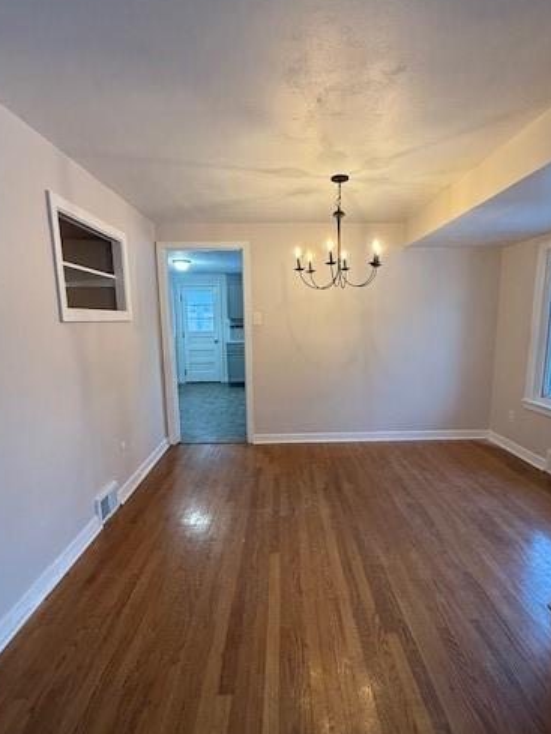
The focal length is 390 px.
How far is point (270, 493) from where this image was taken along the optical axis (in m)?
3.03

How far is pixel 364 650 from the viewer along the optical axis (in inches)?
60.8

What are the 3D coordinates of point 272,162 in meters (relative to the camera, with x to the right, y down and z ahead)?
(-0.01, -1.24, 2.46)

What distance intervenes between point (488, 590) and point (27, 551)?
2.27 metres

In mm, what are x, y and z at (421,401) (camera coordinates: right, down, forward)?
(1626, 397, 4234)

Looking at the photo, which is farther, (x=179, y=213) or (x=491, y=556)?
(x=179, y=213)

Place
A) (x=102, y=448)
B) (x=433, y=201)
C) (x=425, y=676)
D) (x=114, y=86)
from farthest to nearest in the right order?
(x=433, y=201), (x=102, y=448), (x=114, y=86), (x=425, y=676)

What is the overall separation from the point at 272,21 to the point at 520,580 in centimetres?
266

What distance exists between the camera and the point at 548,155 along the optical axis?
181 centimetres

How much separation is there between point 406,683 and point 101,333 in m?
2.61

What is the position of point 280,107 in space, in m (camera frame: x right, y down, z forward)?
(0.03, -1.17, 1.83)

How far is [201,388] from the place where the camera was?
7593mm

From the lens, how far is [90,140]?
7.20 feet

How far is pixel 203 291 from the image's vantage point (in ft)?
26.0

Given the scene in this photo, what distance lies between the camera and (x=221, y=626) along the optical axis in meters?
1.71

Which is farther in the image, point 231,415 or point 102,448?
point 231,415

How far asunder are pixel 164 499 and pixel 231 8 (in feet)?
9.36

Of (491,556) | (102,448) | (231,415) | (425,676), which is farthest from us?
(231,415)

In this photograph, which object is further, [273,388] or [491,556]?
[273,388]

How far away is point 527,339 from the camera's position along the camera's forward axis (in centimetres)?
361

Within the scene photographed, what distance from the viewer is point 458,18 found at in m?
1.30

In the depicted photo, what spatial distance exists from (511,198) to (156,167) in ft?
7.22

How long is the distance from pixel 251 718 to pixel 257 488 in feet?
6.09
